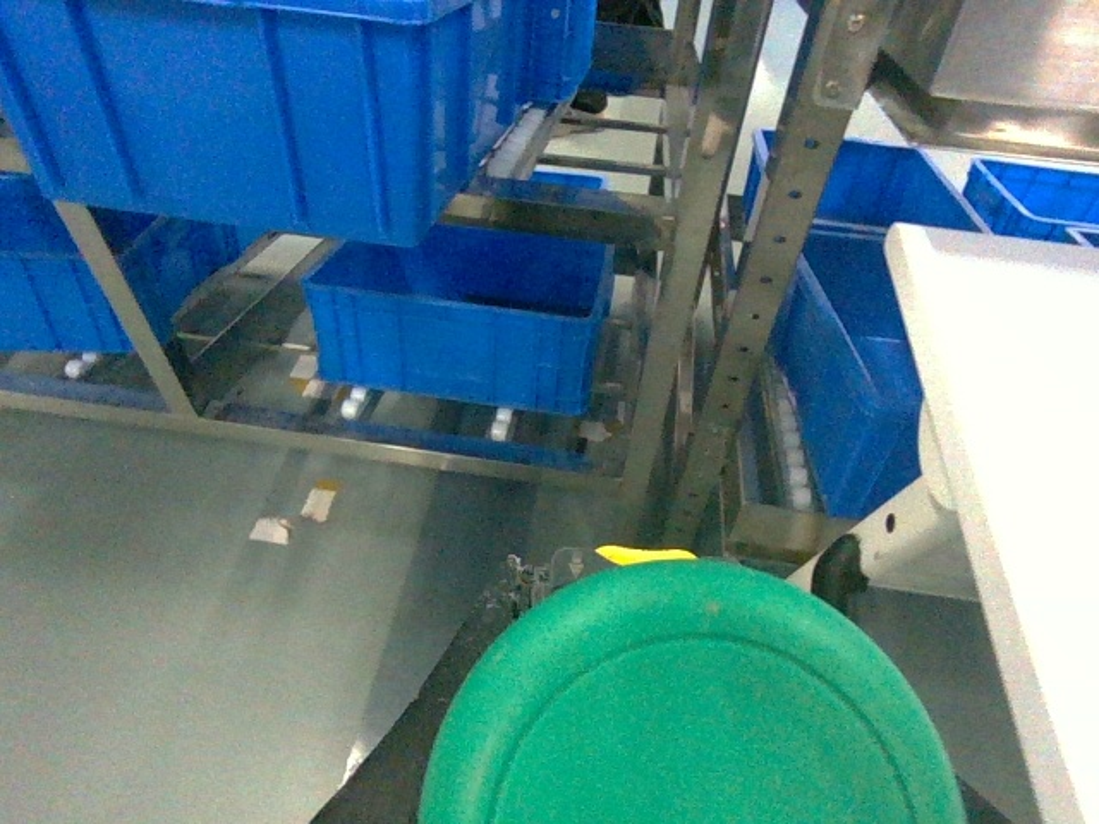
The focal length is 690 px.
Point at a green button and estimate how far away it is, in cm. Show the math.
Pixel: (694, 704)
Edge pixels: (457, 691), (912, 691)
Apparent span = 912 - 457 = 455 px
Real span ≈ 4.1 cm
Distance = focal length × real span / apparent span = 690 × 4.1 / 455 = 6.2 cm
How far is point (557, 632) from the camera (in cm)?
6.4
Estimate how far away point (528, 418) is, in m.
1.389
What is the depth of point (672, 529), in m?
1.108
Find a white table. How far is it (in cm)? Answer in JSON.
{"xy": [1015, 430], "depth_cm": 39.7}
